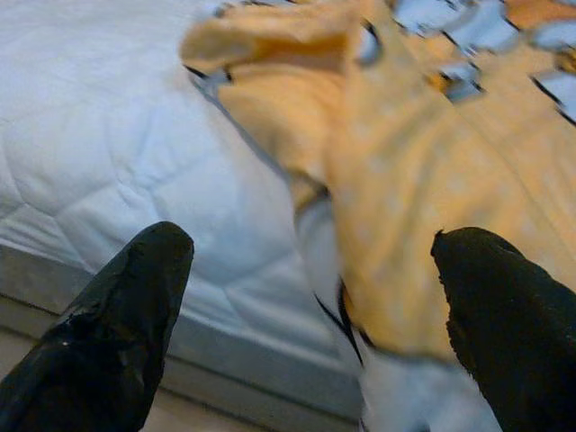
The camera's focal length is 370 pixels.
Q: Tell me the distance between the camera and point (227, 306). [centimetres]
A: 32.9 centimeters.
Q: Point (69, 283) or point (180, 155), farther from camera?
A: Point (69, 283).
Q: Distance from camera: which is greater, point (501, 395) or point (500, 179)?
A: Point (500, 179).
Q: Estimate how far from the lens point (155, 334) is. [centimetres]
A: 7.1 centimeters.
Q: What distance separates point (184, 343) from the camera? [centimetres]
A: 43.6 centimeters.
